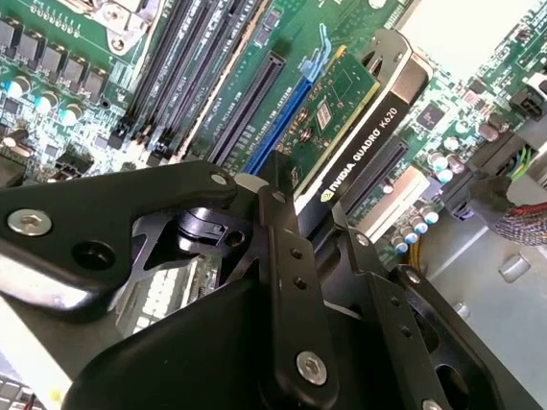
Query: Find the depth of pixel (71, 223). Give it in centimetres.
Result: 7.1
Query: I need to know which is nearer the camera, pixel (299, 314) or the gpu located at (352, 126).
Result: pixel (299, 314)
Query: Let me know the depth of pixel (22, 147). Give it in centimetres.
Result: 20.6
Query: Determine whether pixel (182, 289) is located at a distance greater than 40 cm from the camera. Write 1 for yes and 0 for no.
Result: 0
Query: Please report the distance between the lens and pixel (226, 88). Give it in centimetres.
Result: 19.3
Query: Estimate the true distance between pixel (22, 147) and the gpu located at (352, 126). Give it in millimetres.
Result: 182
